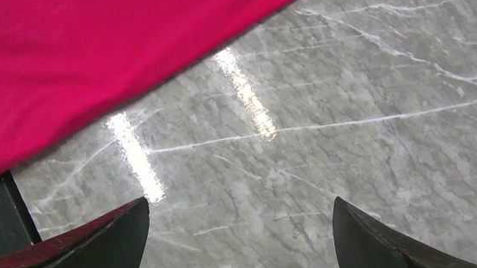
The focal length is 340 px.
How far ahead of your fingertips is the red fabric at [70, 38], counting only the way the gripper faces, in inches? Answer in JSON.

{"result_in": 8.1}

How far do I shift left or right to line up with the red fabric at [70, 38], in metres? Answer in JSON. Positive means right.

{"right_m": -0.162}

